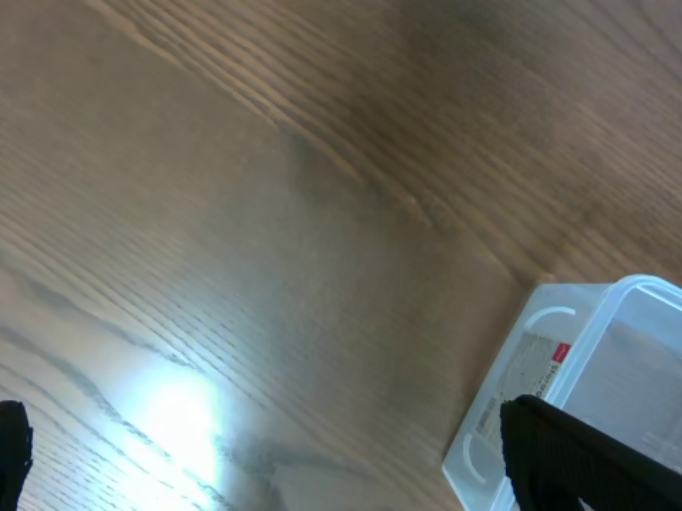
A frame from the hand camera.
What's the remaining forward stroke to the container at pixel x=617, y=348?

21.0 cm

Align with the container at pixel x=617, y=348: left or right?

right

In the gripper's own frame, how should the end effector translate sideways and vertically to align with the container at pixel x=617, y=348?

25.4 cm right, 14.2 cm down

